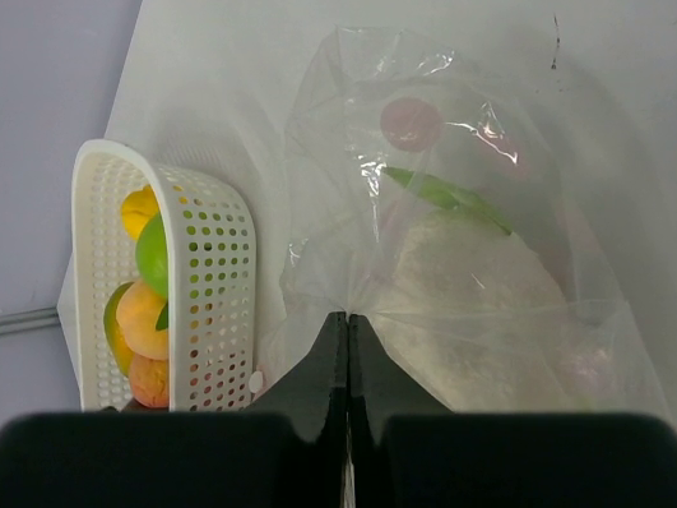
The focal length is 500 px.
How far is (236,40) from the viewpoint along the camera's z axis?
409mm

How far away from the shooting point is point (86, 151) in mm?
448

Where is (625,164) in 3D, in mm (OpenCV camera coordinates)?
(119, -37, 202)

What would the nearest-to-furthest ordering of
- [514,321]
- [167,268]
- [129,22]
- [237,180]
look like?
[514,321] → [167,268] → [237,180] → [129,22]

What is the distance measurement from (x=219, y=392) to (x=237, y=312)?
6.7 centimetres

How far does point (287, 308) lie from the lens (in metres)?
0.391

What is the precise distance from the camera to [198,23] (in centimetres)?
45.2

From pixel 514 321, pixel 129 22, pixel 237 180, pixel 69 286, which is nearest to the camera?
pixel 514 321

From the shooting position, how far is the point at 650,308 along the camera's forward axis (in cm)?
19.9

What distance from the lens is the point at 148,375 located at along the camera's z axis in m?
0.473

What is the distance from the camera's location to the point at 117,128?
62.6 centimetres

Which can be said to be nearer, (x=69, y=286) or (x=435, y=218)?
(x=435, y=218)

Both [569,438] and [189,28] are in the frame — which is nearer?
[569,438]

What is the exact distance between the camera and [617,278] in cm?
20.8

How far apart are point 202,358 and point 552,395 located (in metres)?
0.255

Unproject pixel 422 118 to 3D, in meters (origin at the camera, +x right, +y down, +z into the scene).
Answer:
(0.047, -0.075, 0.275)

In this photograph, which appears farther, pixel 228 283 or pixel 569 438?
pixel 228 283

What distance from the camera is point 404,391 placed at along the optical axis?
3.38 inches

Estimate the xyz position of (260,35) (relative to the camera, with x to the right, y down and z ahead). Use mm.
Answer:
(-59, -167, 383)

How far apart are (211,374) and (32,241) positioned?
1.952ft

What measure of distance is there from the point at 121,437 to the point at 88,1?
24.89 inches

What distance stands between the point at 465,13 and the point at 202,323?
0.876 ft

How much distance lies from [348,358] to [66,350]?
103.5 centimetres
